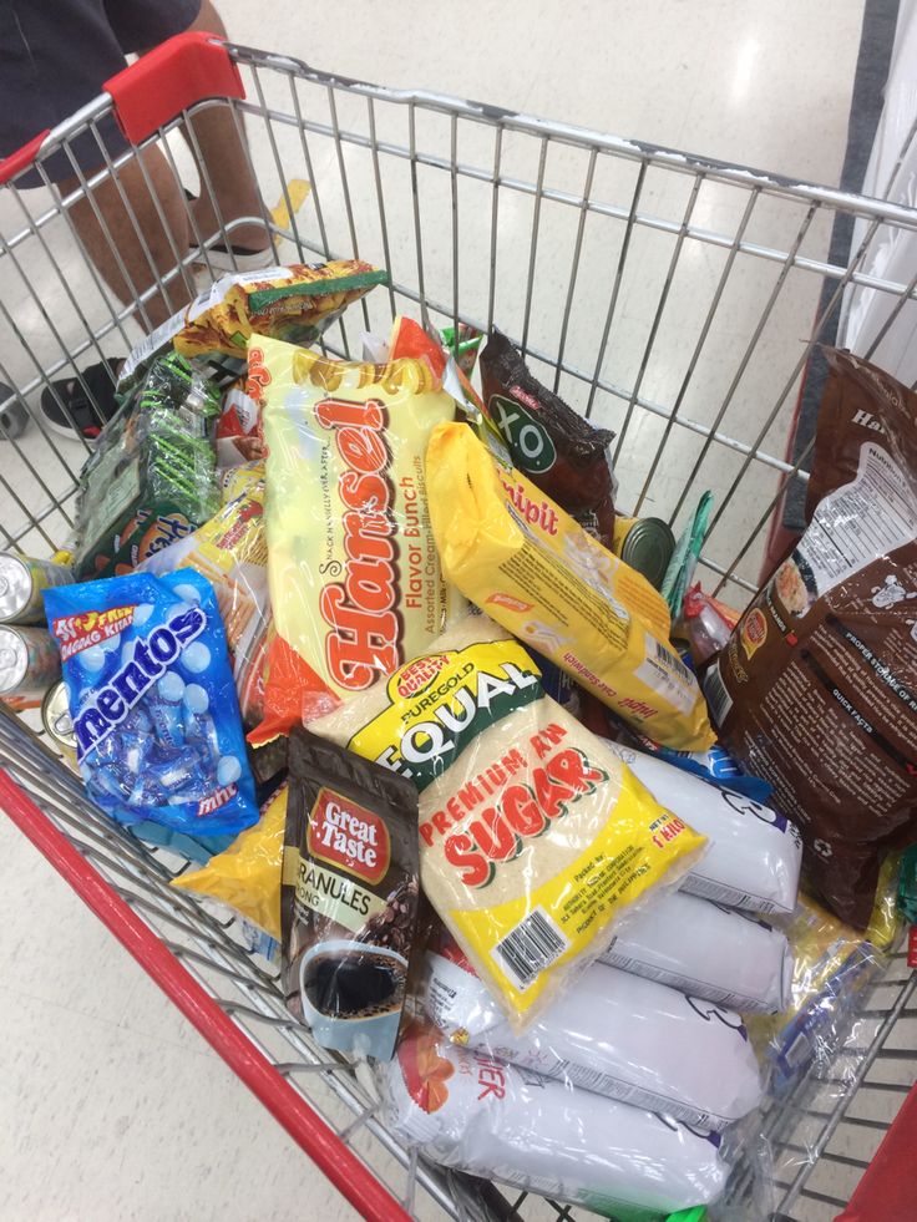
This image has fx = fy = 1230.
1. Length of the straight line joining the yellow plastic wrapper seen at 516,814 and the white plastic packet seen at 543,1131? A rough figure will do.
19 centimetres
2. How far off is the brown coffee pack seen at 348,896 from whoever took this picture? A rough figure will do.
72 centimetres
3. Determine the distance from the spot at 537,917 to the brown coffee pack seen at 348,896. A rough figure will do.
11 centimetres
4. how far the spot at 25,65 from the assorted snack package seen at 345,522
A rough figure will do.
53 centimetres
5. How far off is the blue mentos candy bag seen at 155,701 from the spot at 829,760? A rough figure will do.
44 centimetres
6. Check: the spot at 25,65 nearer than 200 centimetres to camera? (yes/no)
yes
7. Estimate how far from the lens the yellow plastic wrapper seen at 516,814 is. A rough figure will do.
73 centimetres
